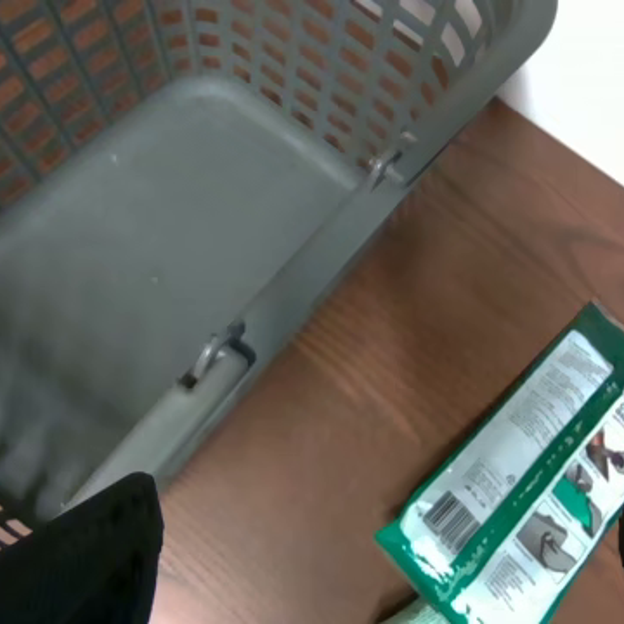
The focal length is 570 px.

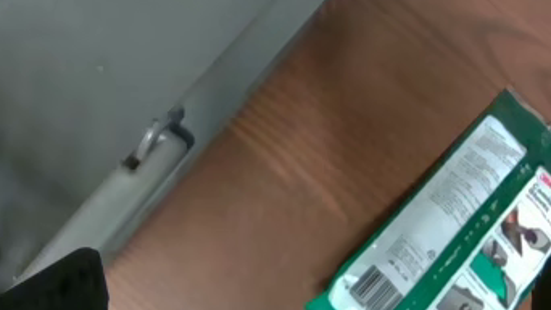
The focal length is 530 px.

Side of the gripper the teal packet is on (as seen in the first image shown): right
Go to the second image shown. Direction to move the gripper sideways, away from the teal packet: left.
